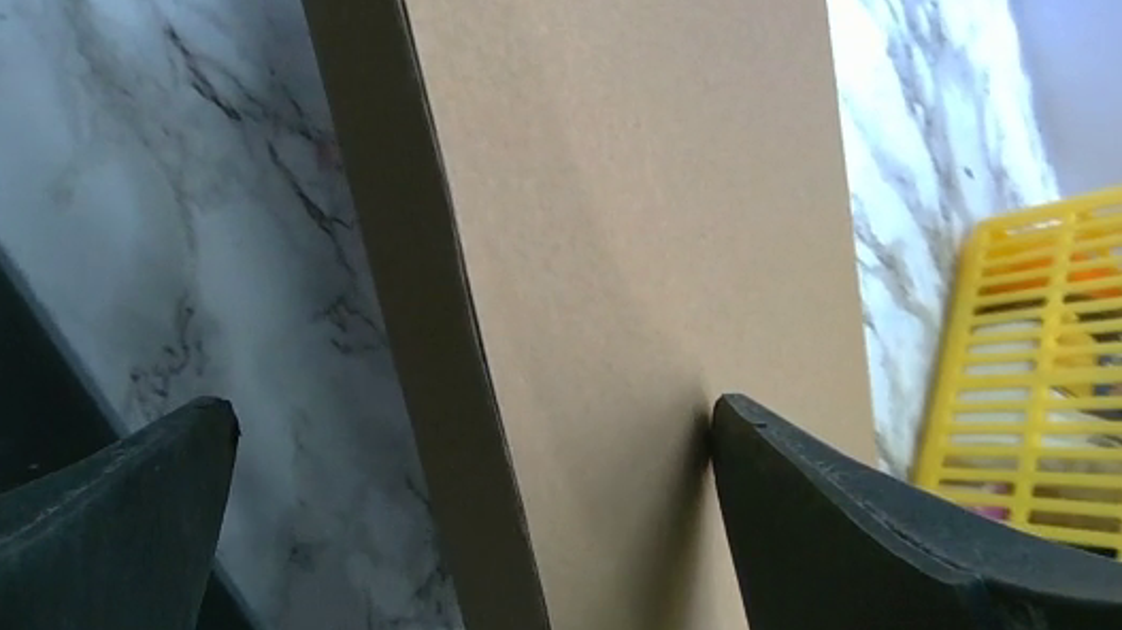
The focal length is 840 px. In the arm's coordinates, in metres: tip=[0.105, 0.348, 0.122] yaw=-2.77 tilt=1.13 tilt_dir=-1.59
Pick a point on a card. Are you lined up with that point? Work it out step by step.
Card: pixel (603, 218)
Spot straight below the gripper: (467, 417)
Error right in the image ≈ 0.005 m
Error up in the image ≈ 0.031 m
Image right, in the arm's axes = (cos(yaw), sin(yaw)) = (cos(-2.77), sin(-2.77)) = (-0.932, -0.363)
Image up, in the arm's axes = (-sin(yaw), cos(yaw)) = (0.363, -0.932)
Move = error right × image right + error up × image up = 0.005 × (-0.932, -0.363) + 0.031 × (0.363, -0.932) = (0.007, -0.031) m
Goal = tip + move = (0.105, 0.348) + (0.007, -0.031) = (0.112, 0.317) m
Distance to move = √(0.007² + (-0.031)²) = 0.032 m
Lined up (within 0.02 m)? 0.032 ≥ 0.02, so no
